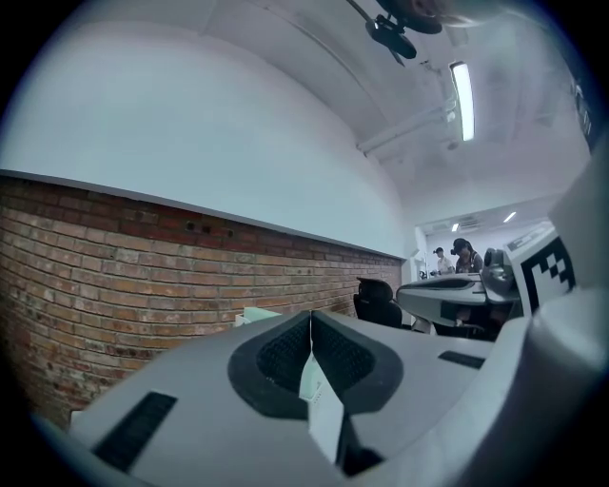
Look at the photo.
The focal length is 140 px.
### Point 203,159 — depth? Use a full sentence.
The distance from the camera to point 203,159 is 47.3cm.

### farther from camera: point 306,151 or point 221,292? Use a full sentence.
Of point 306,151 and point 221,292, the more remote from the camera is point 306,151.

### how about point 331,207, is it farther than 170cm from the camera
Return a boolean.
false

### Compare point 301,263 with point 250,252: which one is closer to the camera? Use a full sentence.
In this photo, of point 301,263 and point 250,252, the one closer to the camera is point 250,252.

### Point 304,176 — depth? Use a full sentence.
The range from the camera to point 304,176 is 88.0cm.

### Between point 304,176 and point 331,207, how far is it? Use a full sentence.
Measured in 3D, the distance from point 331,207 to point 304,176 is 30.3cm.

